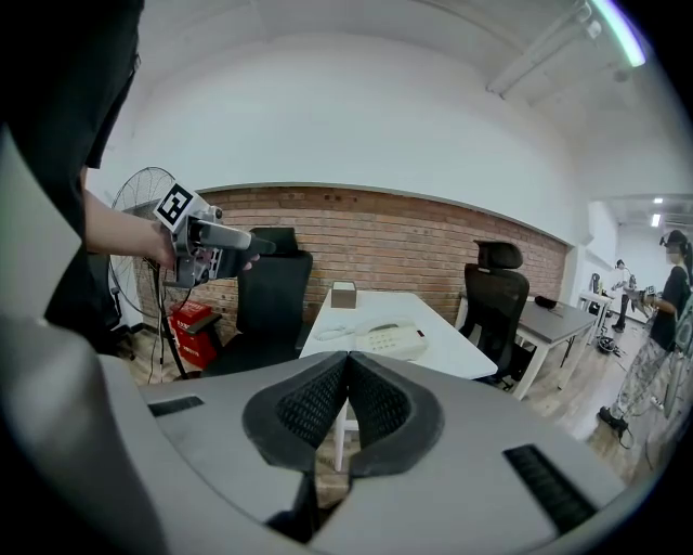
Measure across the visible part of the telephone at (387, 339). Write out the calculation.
Real size ≈ 21.5 cm
Endpoints: (355, 339), (425, 339)
Size in pixels = 425 − 355 = 70 px
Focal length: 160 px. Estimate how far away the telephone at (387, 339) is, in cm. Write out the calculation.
Distance from the camera = focal length × real size ÷ size in pixels = 160 × 21.5 ÷ 70 = 49.1 cm
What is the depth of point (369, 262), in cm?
116.2
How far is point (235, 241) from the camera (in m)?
0.182
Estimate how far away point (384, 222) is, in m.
1.122
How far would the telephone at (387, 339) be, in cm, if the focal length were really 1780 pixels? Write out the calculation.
Distance from the camera = focal length × real size ÷ size in pixels = 1780 × 21.5 ÷ 70 = 546.7 cm
